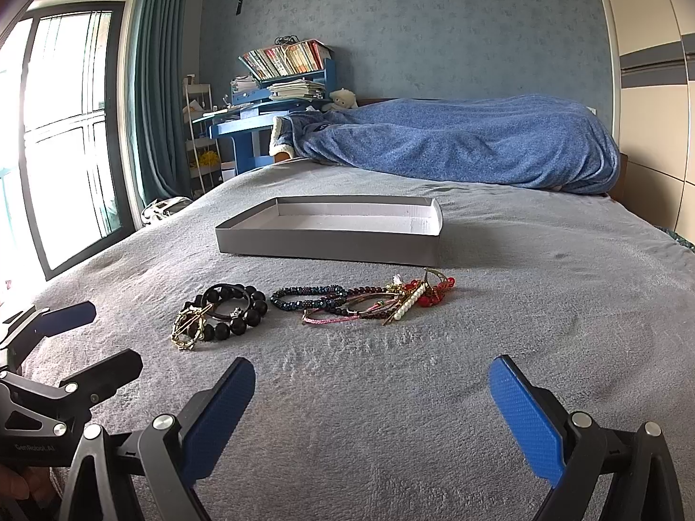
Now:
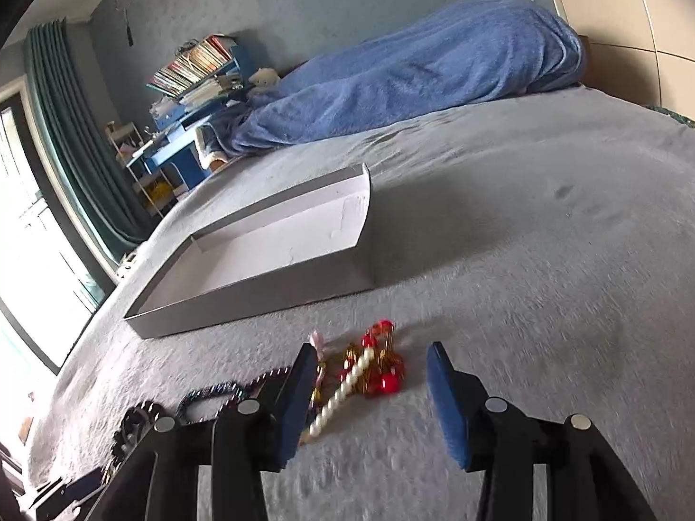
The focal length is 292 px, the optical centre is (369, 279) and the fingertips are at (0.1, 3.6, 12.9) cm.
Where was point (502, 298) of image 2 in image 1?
[511, 289]
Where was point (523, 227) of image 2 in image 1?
[530, 265]
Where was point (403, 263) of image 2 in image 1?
[454, 261]
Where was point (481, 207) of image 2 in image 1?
[507, 249]
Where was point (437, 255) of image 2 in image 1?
[476, 263]
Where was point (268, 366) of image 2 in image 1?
[360, 286]
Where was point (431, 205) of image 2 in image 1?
[474, 239]
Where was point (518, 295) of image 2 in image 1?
[520, 290]
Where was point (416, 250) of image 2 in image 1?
[462, 257]
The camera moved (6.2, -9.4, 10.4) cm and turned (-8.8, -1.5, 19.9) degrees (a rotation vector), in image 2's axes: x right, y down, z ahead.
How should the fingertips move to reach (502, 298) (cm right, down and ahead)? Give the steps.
Same point in image 1: (511, 289)
Lens distortion: too large to triangulate
Depth ≈ 16.3 cm
Right of the camera ≈ 8.0 cm
Down from the camera ≈ 1.2 cm
From the fingertips = (right, down, depth) - fingertips = (8.0, 1.2, 16.3) - (0.1, 3.6, 12.9) = (7.9, -2.4, 3.4) cm
Between the fingers? no
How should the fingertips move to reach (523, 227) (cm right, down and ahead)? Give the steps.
Same point in image 1: (530, 265)
Lens distortion: too large to triangulate
Depth ≈ 20.5 cm
Right of the camera ≈ 12.1 cm
Down from the camera ≈ -4.1 cm
From the fingertips = (right, down, depth) - fingertips = (12.1, -4.1, 20.5) - (0.1, 3.6, 12.9) = (12.0, -7.7, 7.6) cm
Between the fingers? no
